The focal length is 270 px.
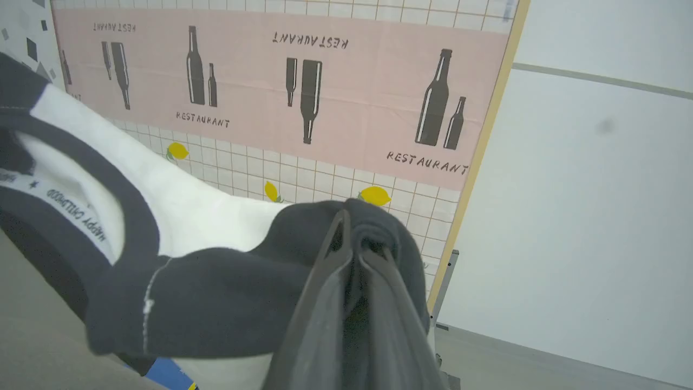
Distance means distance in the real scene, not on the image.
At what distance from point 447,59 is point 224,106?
21.00 inches

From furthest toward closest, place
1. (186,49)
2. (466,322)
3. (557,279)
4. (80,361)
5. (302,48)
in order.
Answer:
(466,322) → (557,279) → (186,49) → (302,48) → (80,361)

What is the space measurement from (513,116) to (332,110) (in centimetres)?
45.4

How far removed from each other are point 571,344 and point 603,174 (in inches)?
21.68

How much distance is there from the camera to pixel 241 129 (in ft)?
2.245

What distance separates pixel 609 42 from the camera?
557 mm

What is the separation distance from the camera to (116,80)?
29.48 inches

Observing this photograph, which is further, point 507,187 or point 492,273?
point 492,273

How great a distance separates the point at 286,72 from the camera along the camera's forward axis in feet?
1.972

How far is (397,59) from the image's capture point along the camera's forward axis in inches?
20.80

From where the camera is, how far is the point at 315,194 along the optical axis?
688mm

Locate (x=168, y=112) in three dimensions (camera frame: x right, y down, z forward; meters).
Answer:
(-0.497, -0.228, 0.733)

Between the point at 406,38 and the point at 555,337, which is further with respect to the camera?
the point at 555,337

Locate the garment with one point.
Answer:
(189, 216)

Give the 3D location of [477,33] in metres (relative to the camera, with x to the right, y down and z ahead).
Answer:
(0.239, -0.292, 0.476)

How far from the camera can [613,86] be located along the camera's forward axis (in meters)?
0.580

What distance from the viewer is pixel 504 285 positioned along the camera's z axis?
81.1 centimetres

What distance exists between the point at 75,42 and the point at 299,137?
30.22 inches
